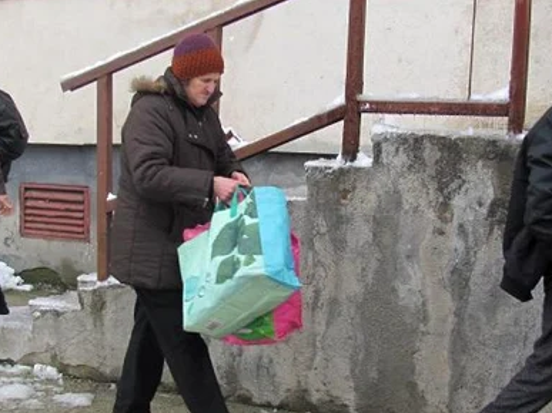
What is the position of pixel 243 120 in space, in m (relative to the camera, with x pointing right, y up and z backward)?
(-0.21, 0.54, -7.00)

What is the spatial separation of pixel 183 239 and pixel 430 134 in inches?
44.3

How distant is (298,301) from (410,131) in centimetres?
93

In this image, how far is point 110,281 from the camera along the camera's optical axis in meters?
5.32

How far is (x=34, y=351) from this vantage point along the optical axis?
18.2 ft

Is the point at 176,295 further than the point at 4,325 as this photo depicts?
No

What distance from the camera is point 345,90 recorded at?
4.83 m

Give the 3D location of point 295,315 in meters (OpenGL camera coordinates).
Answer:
(0.07, -0.41, -4.15)

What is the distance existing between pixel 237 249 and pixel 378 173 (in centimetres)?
102

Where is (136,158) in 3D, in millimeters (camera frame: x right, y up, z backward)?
(-516, 176, -4122)

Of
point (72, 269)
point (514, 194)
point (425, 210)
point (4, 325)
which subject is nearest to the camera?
point (514, 194)

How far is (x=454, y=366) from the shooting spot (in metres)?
4.68

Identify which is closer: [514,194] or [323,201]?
[514,194]

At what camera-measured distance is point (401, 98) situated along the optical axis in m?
4.72

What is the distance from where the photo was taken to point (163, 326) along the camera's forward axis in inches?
169

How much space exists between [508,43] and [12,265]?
12.5 ft

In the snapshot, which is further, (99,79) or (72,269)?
(72,269)

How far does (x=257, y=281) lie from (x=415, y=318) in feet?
3.74

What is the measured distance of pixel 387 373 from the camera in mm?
4796

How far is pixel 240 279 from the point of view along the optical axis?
12.5ft

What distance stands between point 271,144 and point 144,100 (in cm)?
85

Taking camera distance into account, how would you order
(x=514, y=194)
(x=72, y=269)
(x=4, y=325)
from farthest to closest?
(x=72, y=269)
(x=4, y=325)
(x=514, y=194)

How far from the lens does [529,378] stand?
3.76 m
